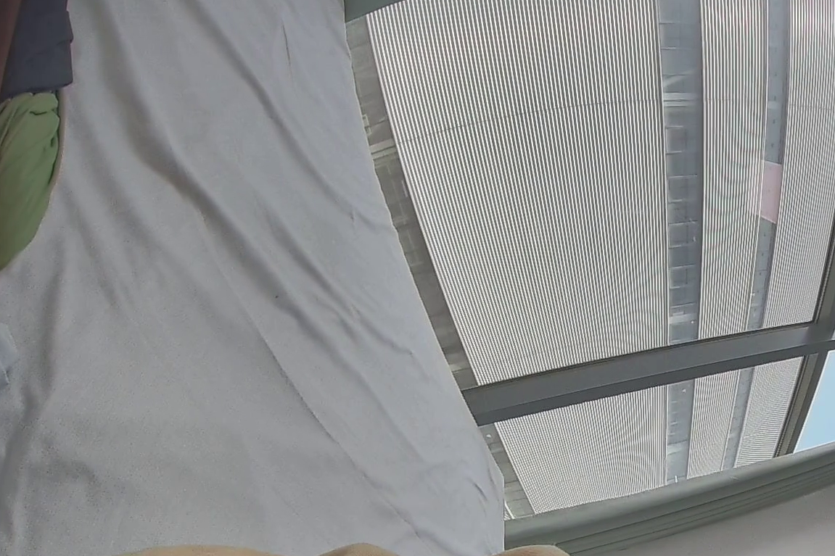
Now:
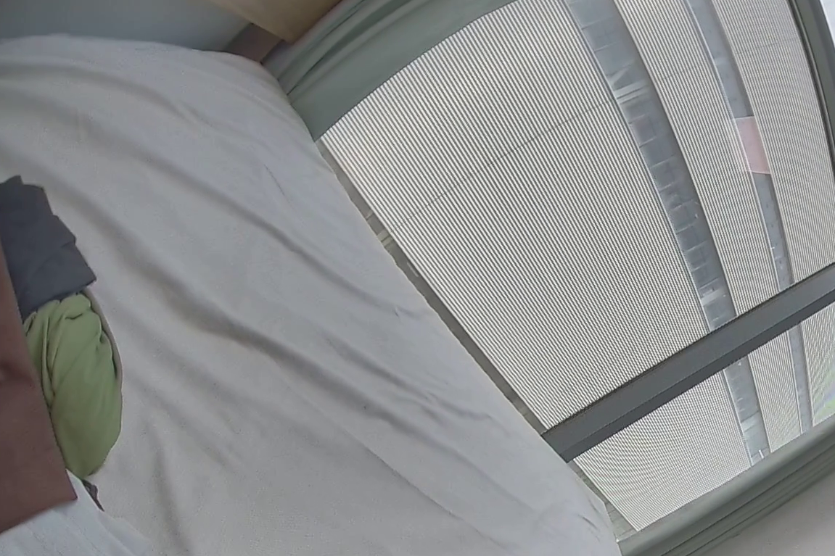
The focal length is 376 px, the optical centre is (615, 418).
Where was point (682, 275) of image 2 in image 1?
[660, 287]
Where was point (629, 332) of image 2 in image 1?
[584, 319]
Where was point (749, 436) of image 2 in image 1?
[672, 459]
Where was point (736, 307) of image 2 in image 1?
[699, 334]
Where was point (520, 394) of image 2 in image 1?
[463, 343]
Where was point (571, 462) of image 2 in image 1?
[486, 426]
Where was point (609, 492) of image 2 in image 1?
[519, 467]
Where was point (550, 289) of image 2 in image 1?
[521, 250]
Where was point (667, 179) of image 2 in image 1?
[674, 186]
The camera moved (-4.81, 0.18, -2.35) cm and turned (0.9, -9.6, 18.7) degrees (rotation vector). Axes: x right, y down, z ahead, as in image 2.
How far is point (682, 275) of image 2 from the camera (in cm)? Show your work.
In image 1: (660, 287)
Lens distortion: small
Corrected for the turn = (660, 287) rotated by (-0.9, 9.6, -18.7) degrees = (679, 272)
Disparity in x = 679 - 682 = -3 px, too small to triangulate
Depth by eye ≈ 137.4 cm
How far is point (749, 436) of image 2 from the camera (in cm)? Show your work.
In image 1: (672, 459)
Lens distortion: small
Corrected for the turn = (672, 459) rotated by (-0.9, 9.6, -18.7) degrees = (750, 435)
Disparity in x = 750 - 749 = 1 px, too small to triangulate
Depth by eye ≈ 188.7 cm
